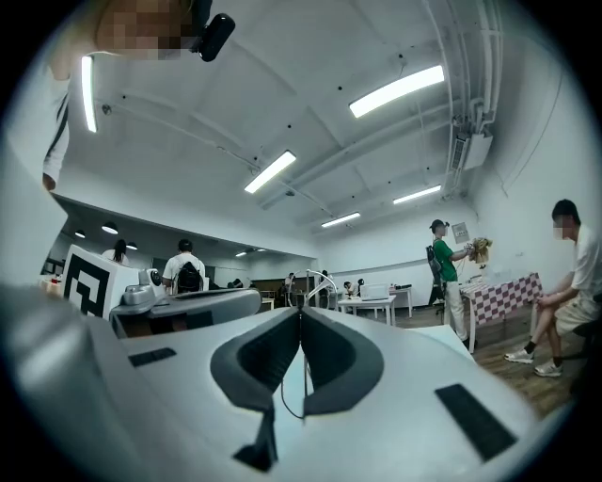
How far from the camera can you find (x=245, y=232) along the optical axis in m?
3.513

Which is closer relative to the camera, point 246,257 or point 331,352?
point 331,352

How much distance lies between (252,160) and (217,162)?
2.507ft

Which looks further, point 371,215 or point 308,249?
point 308,249

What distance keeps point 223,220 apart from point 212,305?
138.03 inches

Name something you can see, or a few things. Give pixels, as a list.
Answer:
- glasses (320, 280)

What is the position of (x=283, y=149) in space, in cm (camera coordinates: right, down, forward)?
(-32.3, -182.3, 259.1)

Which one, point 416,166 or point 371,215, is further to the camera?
point 371,215

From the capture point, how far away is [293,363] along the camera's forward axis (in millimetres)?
482

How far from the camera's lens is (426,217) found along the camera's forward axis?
319.7 cm

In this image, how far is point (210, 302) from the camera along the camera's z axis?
10.7cm

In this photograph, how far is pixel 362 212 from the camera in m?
4.258

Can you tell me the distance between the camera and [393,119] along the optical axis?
1.771m

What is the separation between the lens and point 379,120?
1.855 m

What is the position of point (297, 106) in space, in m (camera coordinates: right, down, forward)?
(-0.030, -2.166, 1.827)

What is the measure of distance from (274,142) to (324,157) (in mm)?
1105

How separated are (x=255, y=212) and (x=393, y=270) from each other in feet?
13.954

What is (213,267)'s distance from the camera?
4222 mm
